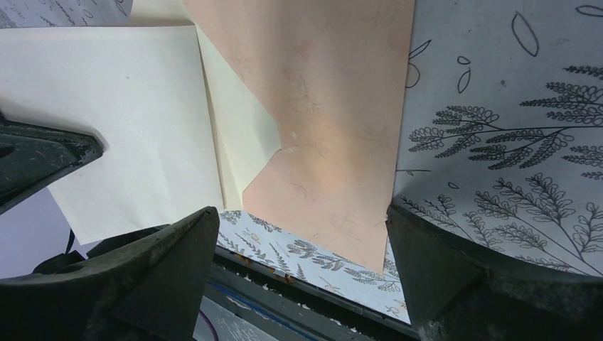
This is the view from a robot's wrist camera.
What is the depth value of pixel [528, 42]? No need to be exact.
Answer: Depth: 8 centimetres.
How far apart are pixel [487, 55] and pixel [141, 160] in real space, point to point? No need to be exact.
Answer: Close to 18 centimetres.
Distance from camera: which is greater, pixel [487, 55] or pixel [141, 160]?
Answer: Pixel [141, 160] is deeper.
Give the 3D distance separating pixel [208, 98] and pixel [321, 249]. No need to be exact.
Answer: Close to 12 centimetres.
From where this photo was taken, how far away is pixel [321, 249]? No need to be exact.
Answer: I'd estimate 21 centimetres.
Is pixel [431, 127] farther from the camera than pixel [520, 17], or is it the other way around?
Answer: Looks like pixel [431, 127].
Please report the distance between the lens and pixel [208, 98]. No need to be exact.
Answer: 18 centimetres from the camera.
Measure the straight-line distance from pixel [431, 127] to pixel [528, 42]. No need to be exact.
Answer: Somewhere around 4 centimetres.
